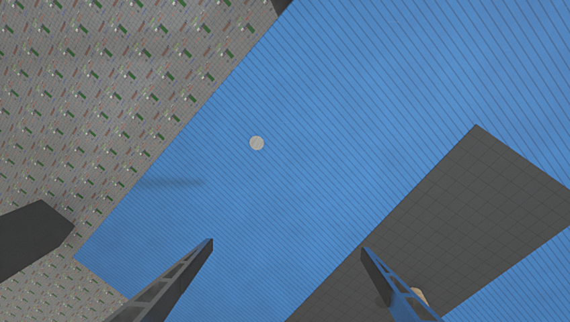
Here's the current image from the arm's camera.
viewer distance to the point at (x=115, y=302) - 183 cm
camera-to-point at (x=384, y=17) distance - 27 cm
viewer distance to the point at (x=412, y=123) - 31 cm
